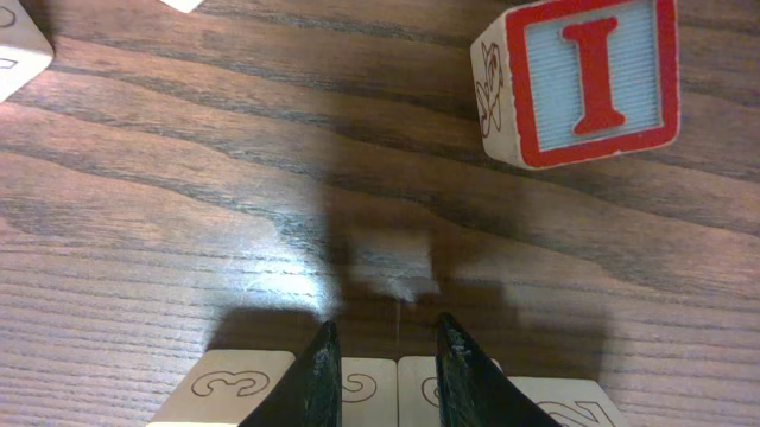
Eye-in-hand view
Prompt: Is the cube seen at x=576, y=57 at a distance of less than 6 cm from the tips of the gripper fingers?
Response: No.

